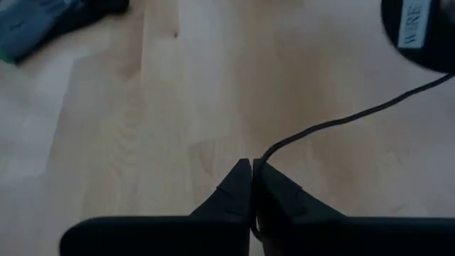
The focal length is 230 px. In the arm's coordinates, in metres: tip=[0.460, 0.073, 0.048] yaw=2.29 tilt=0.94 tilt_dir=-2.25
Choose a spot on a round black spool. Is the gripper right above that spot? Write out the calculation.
Round black spool: at (443, 61)
Spot straight below the gripper: (262, 195)
Error right in the image ≈ 0.135 m
Error up in the image ≈ 0.086 m
Image right, in the arm's axes = (cos(yaw), sin(yaw)) = (cos(2.29), sin(2.29)) = (-0.659, 0.752)
Image up, in the arm's axes = (-sin(yaw), cos(yaw)) = (-0.752, -0.659)
Move = error right * image right + error up * image up = 0.135 * (-0.659, 0.752) + 0.086 * (-0.752, -0.659) = (-0.154, 0.045) m
Target = tip + move = (0.460, 0.073) + (-0.154, 0.045) = (0.306, 0.118) m
Distance to move = sqrt((-0.154)^2 + 0.045^2) = 0.160 m
Lined up (within 0.02 m)? 0.160 >= 0.02, so no
